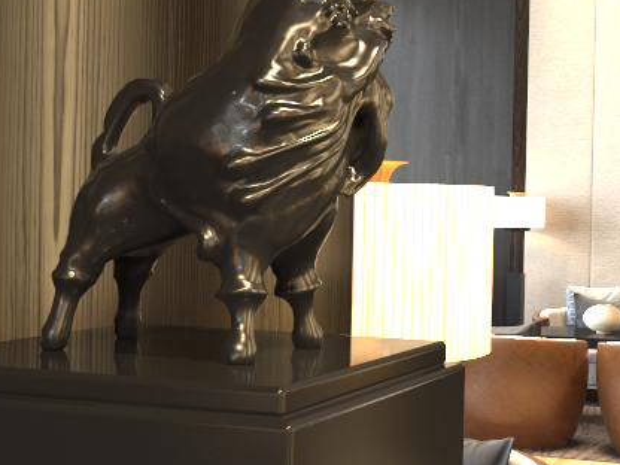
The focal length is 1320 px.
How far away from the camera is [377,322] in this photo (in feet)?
4.90

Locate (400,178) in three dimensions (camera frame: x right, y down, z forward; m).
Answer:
(0.88, -0.53, 12.79)

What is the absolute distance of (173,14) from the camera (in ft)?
3.41

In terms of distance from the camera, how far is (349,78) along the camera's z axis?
0.68 metres

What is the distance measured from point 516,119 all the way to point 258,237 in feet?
28.4

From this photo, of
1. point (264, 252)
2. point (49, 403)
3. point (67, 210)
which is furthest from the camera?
point (67, 210)

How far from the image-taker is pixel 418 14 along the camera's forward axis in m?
12.7

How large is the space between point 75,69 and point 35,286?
0.15 metres

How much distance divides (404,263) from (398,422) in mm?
806

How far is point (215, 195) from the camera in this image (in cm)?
68

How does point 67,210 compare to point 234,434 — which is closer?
point 234,434

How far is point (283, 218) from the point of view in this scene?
2.21 ft

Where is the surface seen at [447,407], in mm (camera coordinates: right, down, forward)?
(81, 102, 769)

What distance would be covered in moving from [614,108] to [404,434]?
8481mm

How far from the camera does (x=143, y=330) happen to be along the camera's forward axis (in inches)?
32.9

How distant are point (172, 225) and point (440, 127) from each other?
12.0 m

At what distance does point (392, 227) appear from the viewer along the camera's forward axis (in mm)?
1495

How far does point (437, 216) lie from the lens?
4.98ft

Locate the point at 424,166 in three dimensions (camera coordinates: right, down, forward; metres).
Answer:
(1.10, -0.64, 12.68)

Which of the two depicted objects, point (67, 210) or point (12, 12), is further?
point (67, 210)

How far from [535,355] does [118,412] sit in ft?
20.2

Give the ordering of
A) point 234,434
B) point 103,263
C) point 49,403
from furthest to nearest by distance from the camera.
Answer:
1. point 103,263
2. point 49,403
3. point 234,434

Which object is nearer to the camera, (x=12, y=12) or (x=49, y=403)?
(x=49, y=403)
